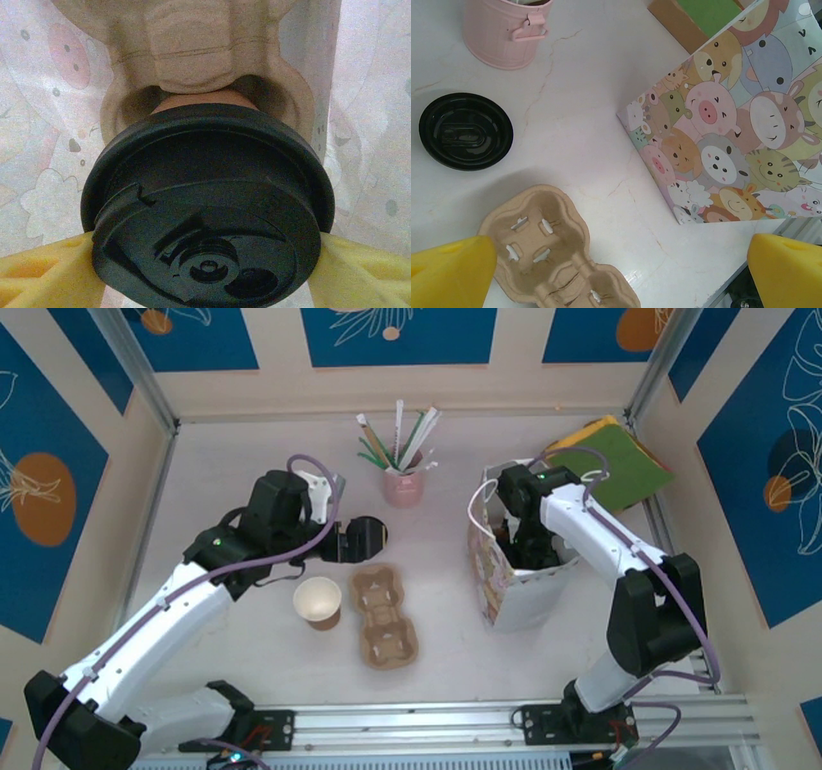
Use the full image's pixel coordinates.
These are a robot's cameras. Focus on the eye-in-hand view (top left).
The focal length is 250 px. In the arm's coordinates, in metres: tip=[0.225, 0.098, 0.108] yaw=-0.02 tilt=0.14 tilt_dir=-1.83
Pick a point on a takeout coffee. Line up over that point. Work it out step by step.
Takeout coffee: pixel (205, 212)
Where the gripper would land: (207, 244)
Gap right in the image ≈ -0.001 m
Gap up in the image ≈ 0.032 m
Image right, in the arm's axes = (cos(yaw), sin(yaw)) = (cos(-0.02), sin(-0.02)) = (1.000, -0.020)
Image up, in the arm's axes = (-sin(yaw), cos(yaw)) = (0.020, 1.000)
Move = gap right * image right + gap up * image up = -0.001 * (1.000, -0.020) + 0.032 * (0.020, 1.000) = (0.000, 0.032) m
New position = tip + move = (0.225, 0.098) + (0.000, 0.032) = (0.225, 0.130) m
Distance to move = sqrt(0.000^2 + 0.032^2) = 0.032 m
Lined up already (within 0.02 m)? 0.032 >= 0.02, so no
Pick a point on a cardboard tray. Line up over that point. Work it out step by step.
Cardboard tray: pixel (193, 38)
Where the gripper would land: (207, 244)
Gap right in the image ≈ -0.008 m
Gap up in the image ≈ 0.062 m
Image right, in the arm's axes = (cos(yaw), sin(yaw)) = (cos(-0.02), sin(-0.02)) = (1.000, -0.020)
Image up, in the arm's axes = (-sin(yaw), cos(yaw)) = (0.020, 1.000)
Move = gap right * image right + gap up * image up = -0.008 * (1.000, -0.020) + 0.062 * (0.020, 1.000) = (-0.007, 0.062) m
New position = tip + move = (0.225, 0.098) + (-0.007, 0.062) = (0.218, 0.160) m
Distance to move = sqrt((-0.007)^2 + 0.062^2) = 0.062 m
Lined up already (within 0.02 m)? 0.062 >= 0.02, so no
